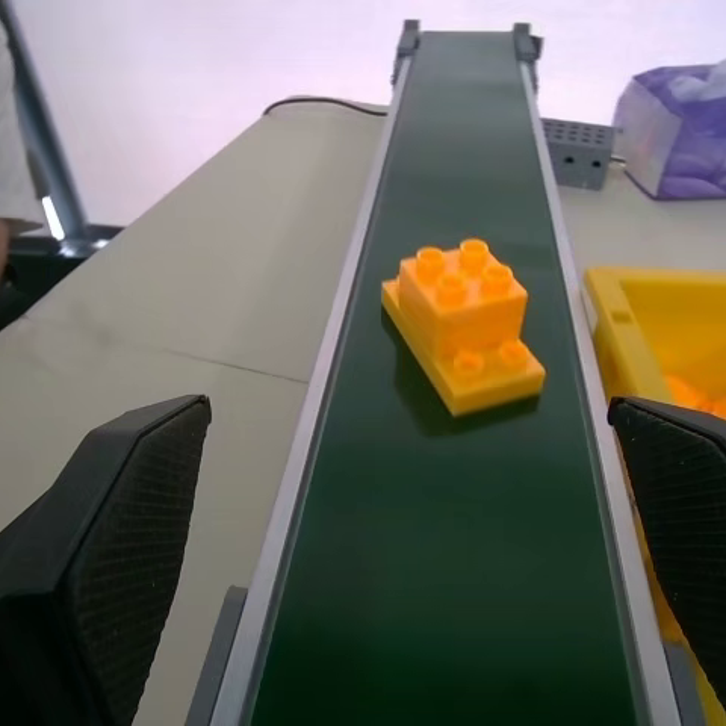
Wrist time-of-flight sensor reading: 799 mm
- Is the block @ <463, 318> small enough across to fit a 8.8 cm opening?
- yes
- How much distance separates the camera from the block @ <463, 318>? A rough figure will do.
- Depth: 18 cm.
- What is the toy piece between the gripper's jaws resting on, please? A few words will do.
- A green conveyor belt
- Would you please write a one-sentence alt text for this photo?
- A robot gripper's view of an orange-yellow toy brick piece on a dark green conveyor belt, with a yellow bin to the right.
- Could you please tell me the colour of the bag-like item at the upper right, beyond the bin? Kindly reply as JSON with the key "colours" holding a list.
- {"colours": ["purple", "white"]}
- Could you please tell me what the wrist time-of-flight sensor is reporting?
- The wrist time-of-flight sensor is reporting 799 mm.
